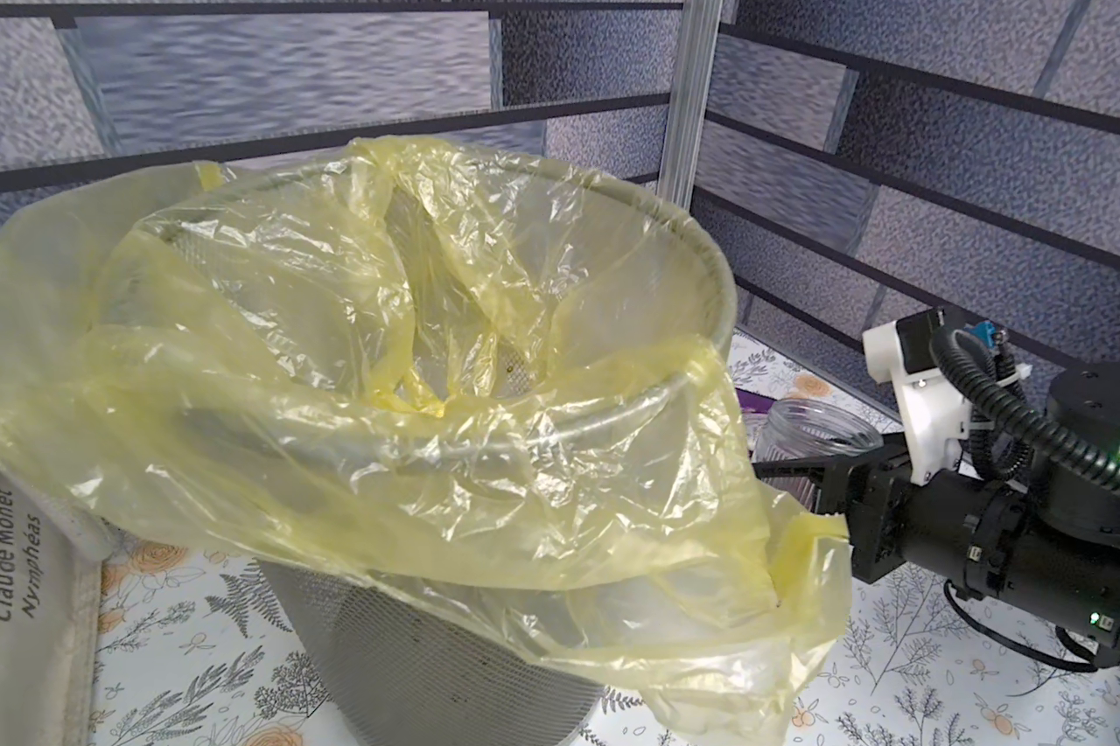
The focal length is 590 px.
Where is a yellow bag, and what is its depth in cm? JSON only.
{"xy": [376, 366], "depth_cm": 29.0}
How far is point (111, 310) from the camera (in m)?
0.18
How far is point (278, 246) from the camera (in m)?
0.26
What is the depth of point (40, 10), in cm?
39.1
